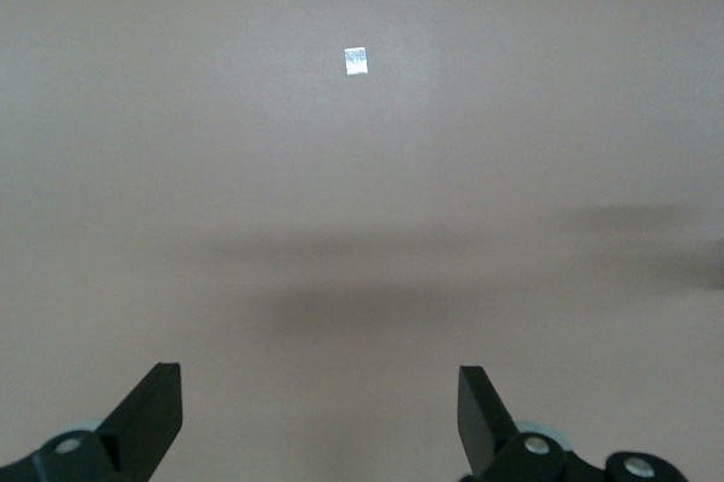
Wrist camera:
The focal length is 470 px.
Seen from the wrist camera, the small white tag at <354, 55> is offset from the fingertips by 0.5 in to the right.
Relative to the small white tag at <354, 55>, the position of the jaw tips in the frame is lower.
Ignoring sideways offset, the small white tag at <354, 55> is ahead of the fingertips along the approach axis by 15.8 in.
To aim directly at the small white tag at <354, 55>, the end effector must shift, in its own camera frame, up.
